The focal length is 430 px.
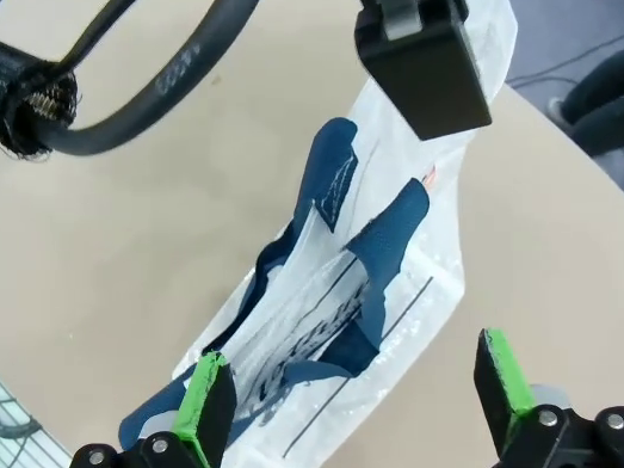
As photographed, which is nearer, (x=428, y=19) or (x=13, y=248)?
(x=428, y=19)

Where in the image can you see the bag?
(400, 339)

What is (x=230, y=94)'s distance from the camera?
43.5cm

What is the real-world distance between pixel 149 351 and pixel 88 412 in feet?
0.33

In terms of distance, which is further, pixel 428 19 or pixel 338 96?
pixel 338 96

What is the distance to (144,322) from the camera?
392 millimetres

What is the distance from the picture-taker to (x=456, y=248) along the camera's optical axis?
1.280 feet

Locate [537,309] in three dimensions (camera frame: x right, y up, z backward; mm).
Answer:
(217, -71, -375)

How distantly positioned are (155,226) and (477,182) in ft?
1.04

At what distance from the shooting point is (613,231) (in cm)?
38.2

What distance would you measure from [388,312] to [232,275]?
0.15 meters

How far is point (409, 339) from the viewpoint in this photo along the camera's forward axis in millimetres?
378

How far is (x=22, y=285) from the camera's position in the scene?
1.315 feet

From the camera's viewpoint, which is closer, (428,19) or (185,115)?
(428,19)

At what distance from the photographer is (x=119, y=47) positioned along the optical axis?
0.46 metres

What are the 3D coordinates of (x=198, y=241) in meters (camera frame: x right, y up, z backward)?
(-0.108, -0.007, -0.405)

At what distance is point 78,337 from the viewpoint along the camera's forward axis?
0.39 m

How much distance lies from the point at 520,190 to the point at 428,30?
345 millimetres
